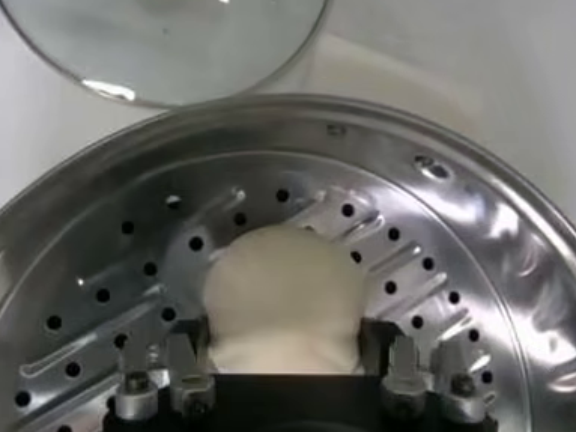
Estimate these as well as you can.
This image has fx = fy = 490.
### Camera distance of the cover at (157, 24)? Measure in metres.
That's 0.385m.

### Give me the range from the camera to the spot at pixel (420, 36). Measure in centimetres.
44.2cm.

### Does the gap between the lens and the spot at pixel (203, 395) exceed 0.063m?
yes

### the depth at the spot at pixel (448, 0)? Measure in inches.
It's about 17.7in away.

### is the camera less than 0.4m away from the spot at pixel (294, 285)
yes

